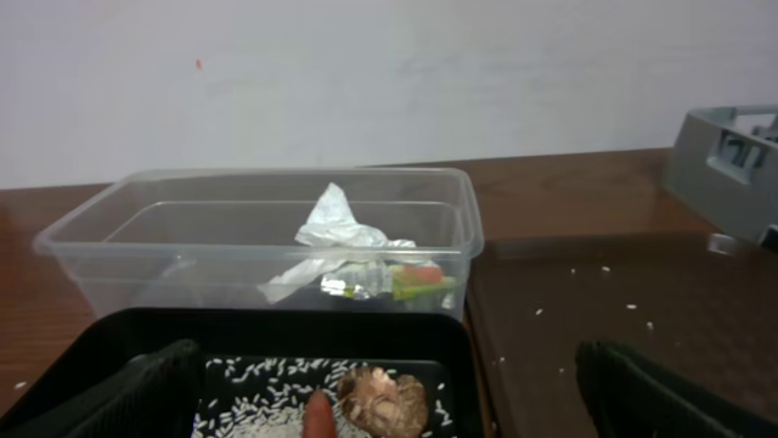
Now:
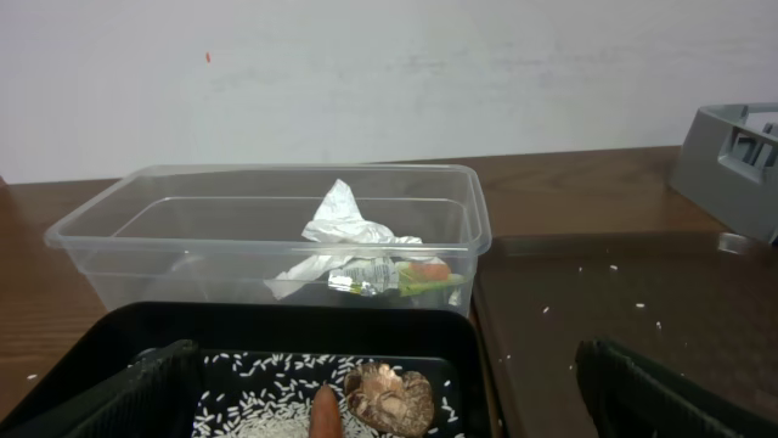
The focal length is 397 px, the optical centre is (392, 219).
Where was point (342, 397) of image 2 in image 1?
[335, 401]
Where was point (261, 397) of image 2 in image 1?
[255, 402]
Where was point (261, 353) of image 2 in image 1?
[255, 358]
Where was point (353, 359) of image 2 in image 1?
[346, 363]
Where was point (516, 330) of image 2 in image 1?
[509, 332]
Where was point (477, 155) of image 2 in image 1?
[470, 158]
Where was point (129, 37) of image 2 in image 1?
[121, 41]
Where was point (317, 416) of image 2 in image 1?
[311, 421]
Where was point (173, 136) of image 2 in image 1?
[165, 141]
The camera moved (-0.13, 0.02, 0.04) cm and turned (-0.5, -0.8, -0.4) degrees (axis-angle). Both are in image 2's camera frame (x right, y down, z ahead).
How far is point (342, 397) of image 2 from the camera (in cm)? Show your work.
In image 1: (335, 401)
Lens distortion: small
Corrected for the turn = (335, 401) rotated by (0.5, 0.8, 0.4) degrees = (340, 396)
Shift in x = 340 - 342 = -2 px, too small to triangulate
Depth by eye ≈ 26.5 cm
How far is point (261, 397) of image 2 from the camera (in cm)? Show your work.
In image 1: (255, 402)
Lens distortion: small
Corrected for the turn = (255, 402) rotated by (0.5, 0.8, 0.4) degrees = (260, 396)
Shift in x = 260 - 261 = -1 px, too small to triangulate
Depth by eye ≈ 26.8 cm
